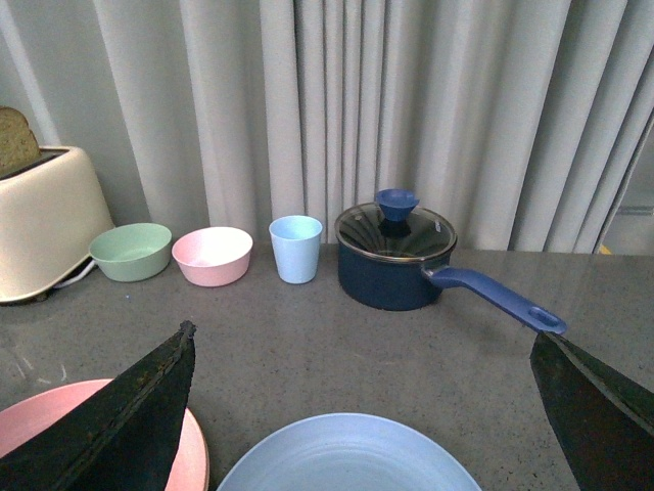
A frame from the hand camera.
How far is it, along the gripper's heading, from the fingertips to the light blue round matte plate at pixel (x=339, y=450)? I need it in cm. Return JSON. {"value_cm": 14.7}
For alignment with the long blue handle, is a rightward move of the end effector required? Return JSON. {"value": true}
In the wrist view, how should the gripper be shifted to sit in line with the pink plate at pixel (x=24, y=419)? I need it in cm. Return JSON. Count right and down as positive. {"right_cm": -28.7, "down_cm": 25.0}
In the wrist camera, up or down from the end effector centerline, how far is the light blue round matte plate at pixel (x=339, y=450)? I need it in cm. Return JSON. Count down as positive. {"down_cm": 26.4}
